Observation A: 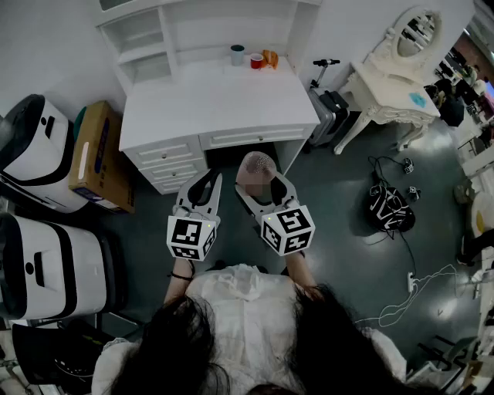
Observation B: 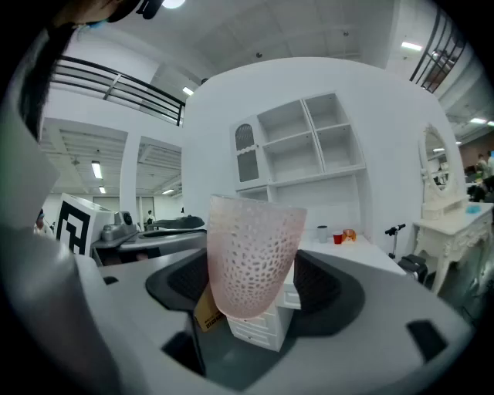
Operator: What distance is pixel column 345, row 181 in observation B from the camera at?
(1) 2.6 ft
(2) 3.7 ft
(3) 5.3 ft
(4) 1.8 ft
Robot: (1)
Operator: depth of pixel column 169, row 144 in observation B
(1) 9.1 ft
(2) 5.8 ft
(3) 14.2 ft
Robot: (2)
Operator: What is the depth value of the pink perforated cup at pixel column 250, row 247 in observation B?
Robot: 0.2 ft
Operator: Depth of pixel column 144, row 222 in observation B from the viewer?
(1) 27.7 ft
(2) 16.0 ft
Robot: (2)
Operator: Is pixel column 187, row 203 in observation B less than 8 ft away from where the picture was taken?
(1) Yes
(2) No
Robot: (1)
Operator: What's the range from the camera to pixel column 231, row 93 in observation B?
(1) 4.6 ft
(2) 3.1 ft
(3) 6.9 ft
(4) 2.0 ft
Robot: (1)
